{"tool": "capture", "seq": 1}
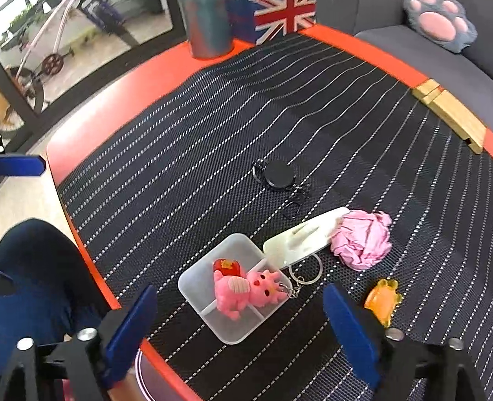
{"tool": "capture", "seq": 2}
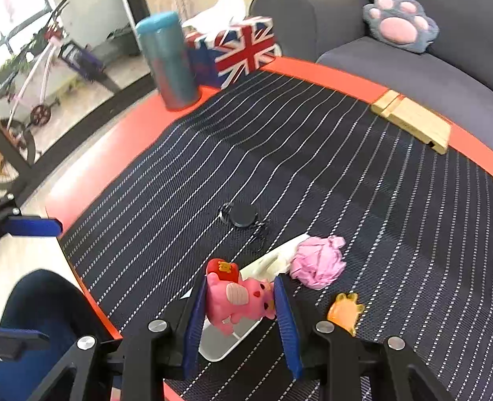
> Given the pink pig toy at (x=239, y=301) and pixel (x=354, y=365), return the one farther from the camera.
the pink pig toy at (x=239, y=301)
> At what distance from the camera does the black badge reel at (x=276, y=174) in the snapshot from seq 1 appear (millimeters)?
186 millimetres
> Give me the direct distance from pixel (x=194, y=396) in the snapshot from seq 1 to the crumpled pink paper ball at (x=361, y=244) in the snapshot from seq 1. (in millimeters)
147 millimetres
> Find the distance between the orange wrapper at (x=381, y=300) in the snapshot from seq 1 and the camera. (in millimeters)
132 millimetres
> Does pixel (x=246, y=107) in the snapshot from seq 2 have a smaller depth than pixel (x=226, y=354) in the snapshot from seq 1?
no
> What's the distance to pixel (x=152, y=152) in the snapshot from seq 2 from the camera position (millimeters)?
305 millimetres
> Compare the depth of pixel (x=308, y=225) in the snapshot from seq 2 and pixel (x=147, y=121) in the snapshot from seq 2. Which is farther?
pixel (x=147, y=121) in the snapshot from seq 2
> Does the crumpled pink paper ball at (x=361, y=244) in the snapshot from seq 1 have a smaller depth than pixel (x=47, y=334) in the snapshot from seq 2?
yes
